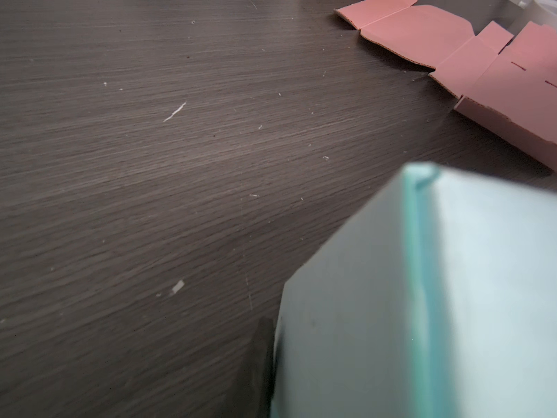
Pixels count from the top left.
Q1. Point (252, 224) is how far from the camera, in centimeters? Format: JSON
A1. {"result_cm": 13.6}

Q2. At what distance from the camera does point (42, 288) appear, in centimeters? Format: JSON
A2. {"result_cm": 10.8}

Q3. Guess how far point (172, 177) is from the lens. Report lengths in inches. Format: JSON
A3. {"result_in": 5.6}

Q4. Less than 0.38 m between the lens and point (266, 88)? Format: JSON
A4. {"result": true}

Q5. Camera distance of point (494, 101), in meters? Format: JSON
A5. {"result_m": 0.236}

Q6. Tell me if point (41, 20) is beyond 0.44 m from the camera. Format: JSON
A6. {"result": false}

